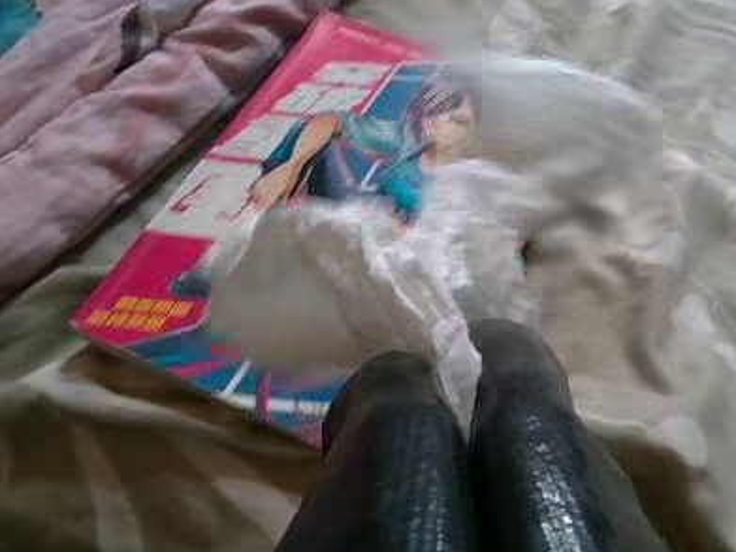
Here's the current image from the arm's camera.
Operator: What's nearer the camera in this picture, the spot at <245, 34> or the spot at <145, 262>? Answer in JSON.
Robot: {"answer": "spot at <145, 262>"}
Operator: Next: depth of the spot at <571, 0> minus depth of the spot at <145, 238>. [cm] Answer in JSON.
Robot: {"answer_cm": 9.0}
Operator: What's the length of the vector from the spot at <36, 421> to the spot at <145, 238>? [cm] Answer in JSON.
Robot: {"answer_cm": 8.6}
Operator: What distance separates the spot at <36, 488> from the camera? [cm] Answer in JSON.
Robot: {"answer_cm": 31.2}
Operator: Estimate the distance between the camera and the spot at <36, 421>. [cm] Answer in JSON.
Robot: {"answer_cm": 31.0}
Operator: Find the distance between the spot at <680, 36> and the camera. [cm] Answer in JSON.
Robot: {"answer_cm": 40.3}
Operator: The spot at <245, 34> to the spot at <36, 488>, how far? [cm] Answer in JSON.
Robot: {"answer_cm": 22.9}
